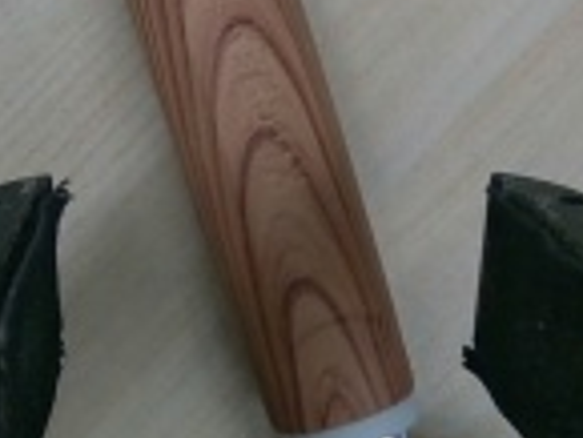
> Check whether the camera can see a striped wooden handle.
Yes
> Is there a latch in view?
No
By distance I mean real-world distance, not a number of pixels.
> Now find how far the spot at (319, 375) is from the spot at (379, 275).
1.7 cm
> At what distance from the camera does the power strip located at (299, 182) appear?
Not found
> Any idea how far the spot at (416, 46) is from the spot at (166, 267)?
5.3 cm
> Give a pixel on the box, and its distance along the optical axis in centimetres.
Not visible
